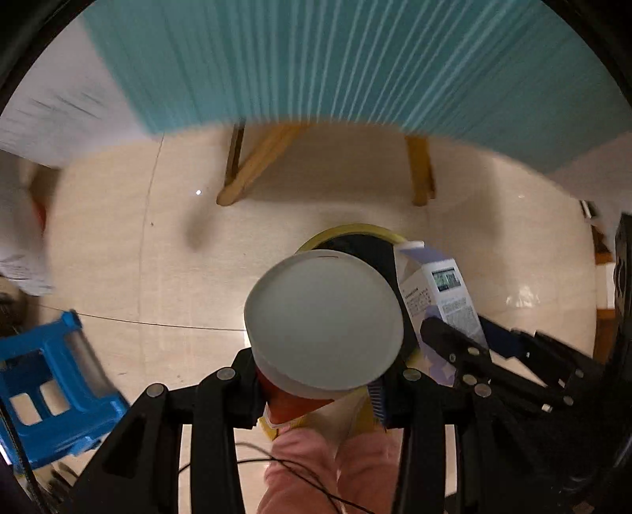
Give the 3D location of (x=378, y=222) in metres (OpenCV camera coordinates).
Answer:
(0.158, -0.112, 0.589)

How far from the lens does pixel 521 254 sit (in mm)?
641

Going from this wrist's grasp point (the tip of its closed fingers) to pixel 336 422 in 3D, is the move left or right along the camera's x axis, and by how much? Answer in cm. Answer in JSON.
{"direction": "right", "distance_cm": 5.3}

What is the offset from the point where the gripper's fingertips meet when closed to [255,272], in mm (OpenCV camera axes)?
(-136, -21, 414)

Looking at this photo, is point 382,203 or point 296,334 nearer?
point 296,334

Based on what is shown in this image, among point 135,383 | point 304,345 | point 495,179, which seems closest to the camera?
point 304,345

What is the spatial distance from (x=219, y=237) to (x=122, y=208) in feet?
1.111

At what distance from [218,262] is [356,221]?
13.57 inches

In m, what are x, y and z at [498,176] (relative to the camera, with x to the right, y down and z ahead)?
(0.677, -0.332, 0.668)

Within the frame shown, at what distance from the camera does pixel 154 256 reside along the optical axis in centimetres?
51.8

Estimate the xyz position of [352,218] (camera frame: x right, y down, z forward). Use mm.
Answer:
(91, -119, 582)

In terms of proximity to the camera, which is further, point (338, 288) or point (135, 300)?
point (135, 300)

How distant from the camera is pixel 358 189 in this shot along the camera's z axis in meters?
0.592

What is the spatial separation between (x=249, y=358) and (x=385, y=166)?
64.4cm

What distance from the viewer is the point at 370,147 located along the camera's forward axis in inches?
24.12

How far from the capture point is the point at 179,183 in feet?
1.782

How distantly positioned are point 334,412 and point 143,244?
647mm

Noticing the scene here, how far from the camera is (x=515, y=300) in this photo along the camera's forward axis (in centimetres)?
62.4

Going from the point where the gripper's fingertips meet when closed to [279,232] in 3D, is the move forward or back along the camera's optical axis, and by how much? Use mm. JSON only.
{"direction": "forward", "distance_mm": 429}

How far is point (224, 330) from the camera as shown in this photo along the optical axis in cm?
52.3

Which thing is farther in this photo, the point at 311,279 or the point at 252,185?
the point at 252,185

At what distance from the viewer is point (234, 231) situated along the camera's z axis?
54.7 centimetres

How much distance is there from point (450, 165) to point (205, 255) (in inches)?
29.88

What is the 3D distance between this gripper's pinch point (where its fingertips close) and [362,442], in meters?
0.456

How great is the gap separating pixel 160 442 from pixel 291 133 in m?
0.338

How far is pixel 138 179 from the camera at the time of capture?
53.0 centimetres

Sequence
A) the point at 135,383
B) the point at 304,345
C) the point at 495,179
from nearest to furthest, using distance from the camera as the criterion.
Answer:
the point at 304,345 → the point at 135,383 → the point at 495,179
